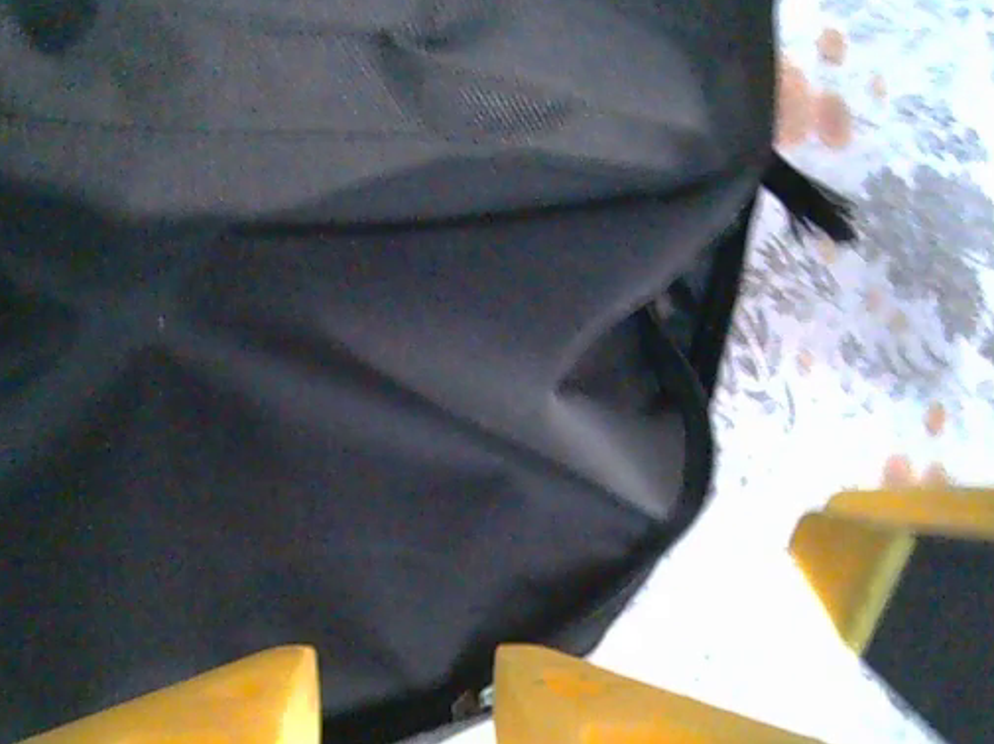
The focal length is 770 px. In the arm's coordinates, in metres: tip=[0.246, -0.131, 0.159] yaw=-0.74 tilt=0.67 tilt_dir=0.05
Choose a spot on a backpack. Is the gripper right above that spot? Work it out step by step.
Backpack: at (243, 290)
Where the gripper would land: (187, 542)
Error right in the image ≈ 0.012 m
Error up in the image ≈ 0.062 m
Image right, in the arm's axes = (cos(yaw), sin(yaw)) = (cos(-0.74), sin(-0.74)) = (0.738, -0.674)
Image up, in the arm's axes = (-sin(yaw), cos(yaw)) = (0.674, 0.738)
Move = error right · image right + error up · image up = 0.012 · (0.738, -0.674) + 0.062 · (0.674, 0.738) = (0.051, 0.038) m
New position = tip + move = (0.246, -0.131) + (0.051, 0.038) = (0.297, -0.093) m
Distance to move = √(0.051² + 0.038²) = 0.064 m
Lined up (within 0.02 m)? 0.064 ≥ 0.02, so no
